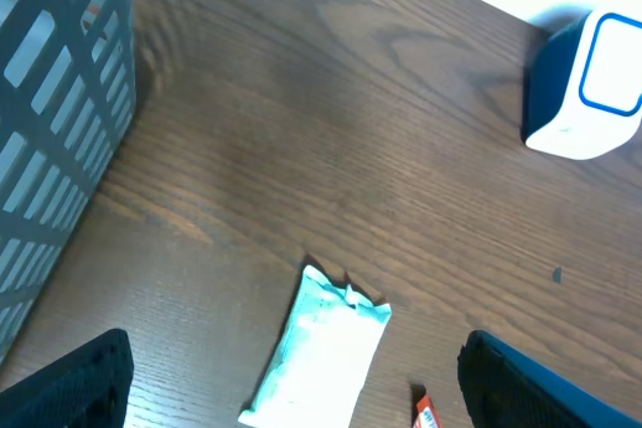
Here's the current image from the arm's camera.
Input: Are my fingertips within 0.2 m of the white barcode scanner?
Output: nope
